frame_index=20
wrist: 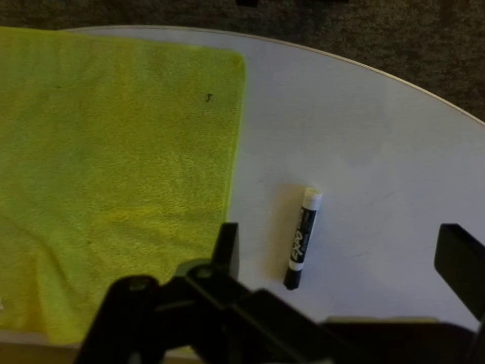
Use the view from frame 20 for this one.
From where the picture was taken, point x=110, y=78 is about 375 millimetres away.
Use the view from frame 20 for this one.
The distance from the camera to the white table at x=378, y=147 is 364 millimetres.
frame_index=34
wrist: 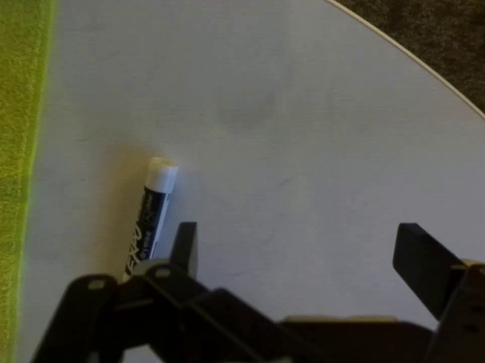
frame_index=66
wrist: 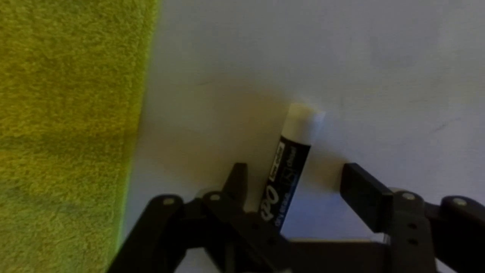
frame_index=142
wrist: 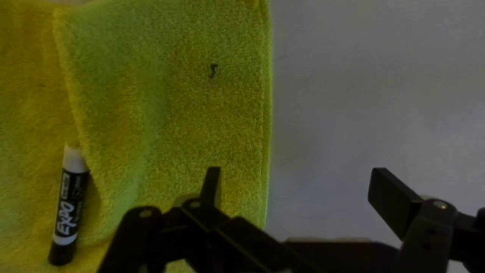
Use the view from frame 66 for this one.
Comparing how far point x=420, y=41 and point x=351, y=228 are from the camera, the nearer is point x=420, y=41.
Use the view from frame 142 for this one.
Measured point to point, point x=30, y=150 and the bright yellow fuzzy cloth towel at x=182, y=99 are 126 millimetres apart.
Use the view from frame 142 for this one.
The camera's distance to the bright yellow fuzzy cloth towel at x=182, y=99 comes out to 176 millimetres.
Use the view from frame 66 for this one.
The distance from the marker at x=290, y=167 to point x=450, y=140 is 98 millimetres.
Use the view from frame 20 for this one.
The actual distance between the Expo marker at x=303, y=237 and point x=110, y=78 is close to 252 millimetres.
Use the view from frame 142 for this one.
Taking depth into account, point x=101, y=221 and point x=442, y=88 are 249 millimetres apart.
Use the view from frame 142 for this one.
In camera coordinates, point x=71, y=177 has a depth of 199 millimetres.
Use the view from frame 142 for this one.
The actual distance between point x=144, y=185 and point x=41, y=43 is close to 111 millimetres.
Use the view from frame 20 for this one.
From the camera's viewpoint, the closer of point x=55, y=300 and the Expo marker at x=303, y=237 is the Expo marker at x=303, y=237.
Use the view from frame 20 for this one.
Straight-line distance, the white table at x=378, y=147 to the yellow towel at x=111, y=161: 278 millimetres.
